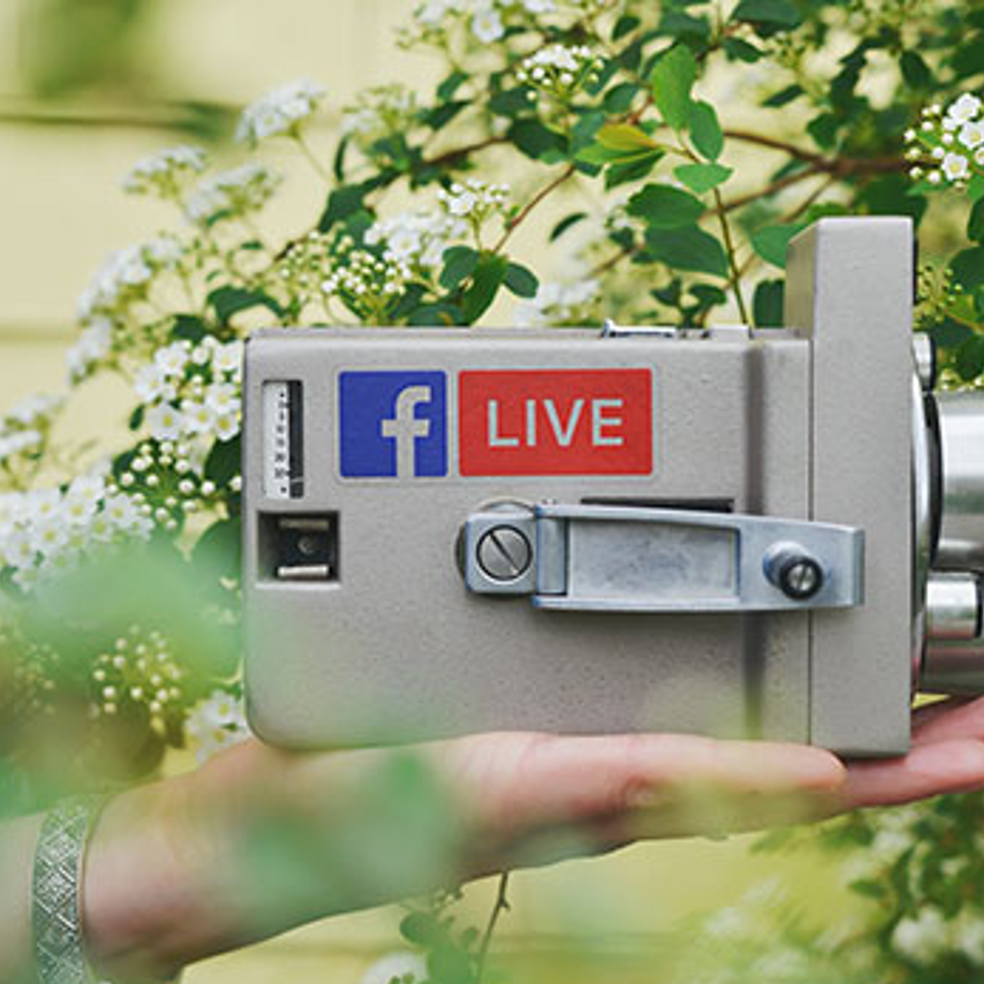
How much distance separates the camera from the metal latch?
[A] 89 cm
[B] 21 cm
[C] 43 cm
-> C
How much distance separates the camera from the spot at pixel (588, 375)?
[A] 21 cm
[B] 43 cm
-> B
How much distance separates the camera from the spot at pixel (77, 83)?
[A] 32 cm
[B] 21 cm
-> B
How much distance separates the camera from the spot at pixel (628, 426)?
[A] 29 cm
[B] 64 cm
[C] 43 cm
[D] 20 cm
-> C
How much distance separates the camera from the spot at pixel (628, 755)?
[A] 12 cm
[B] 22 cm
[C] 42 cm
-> C
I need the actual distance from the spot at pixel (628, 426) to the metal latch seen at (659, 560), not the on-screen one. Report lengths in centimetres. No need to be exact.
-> 3 cm.
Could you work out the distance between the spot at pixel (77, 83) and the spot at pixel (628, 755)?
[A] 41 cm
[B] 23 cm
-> B
